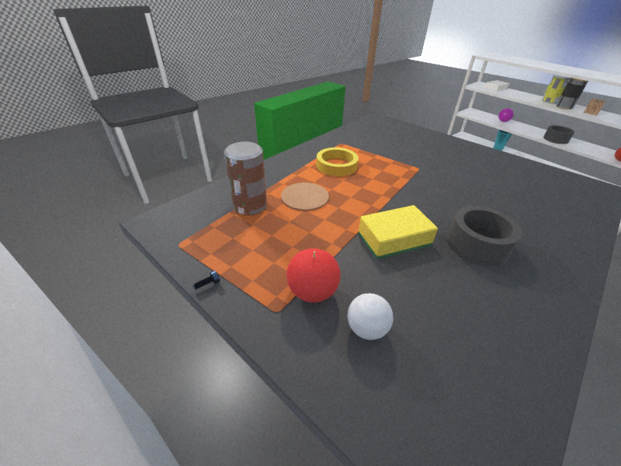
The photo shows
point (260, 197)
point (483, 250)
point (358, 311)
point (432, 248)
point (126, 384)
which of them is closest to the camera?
point (358, 311)

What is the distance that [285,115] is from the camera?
183.8cm

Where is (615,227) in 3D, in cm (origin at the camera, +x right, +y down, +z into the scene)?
(57.8, -1.0, 58.6)

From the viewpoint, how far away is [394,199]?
0.645m

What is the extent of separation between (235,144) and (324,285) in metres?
0.305

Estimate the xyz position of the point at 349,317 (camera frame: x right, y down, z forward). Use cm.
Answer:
(4.9, 10.4, 38.3)

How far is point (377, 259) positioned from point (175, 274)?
0.320m

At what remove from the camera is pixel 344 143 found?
2.782 ft

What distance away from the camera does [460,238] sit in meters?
0.505

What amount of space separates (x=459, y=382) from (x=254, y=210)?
41.6 cm

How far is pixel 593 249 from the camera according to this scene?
1.765 feet

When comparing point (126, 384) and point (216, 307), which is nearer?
point (216, 307)

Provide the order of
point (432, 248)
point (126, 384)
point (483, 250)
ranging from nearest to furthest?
1. point (483, 250)
2. point (432, 248)
3. point (126, 384)

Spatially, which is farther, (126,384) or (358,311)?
(126,384)

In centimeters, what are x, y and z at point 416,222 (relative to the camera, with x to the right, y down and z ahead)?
(17.9, -1.8, 52.2)

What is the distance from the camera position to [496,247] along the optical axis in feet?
1.560

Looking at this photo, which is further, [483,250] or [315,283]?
[483,250]

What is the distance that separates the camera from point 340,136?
88.3 centimetres

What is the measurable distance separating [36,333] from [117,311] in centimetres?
100.3

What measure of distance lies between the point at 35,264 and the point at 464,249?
5.557 feet

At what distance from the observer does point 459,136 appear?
1.798 meters

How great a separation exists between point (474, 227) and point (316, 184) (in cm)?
32.1

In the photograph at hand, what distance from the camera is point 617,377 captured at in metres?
1.025
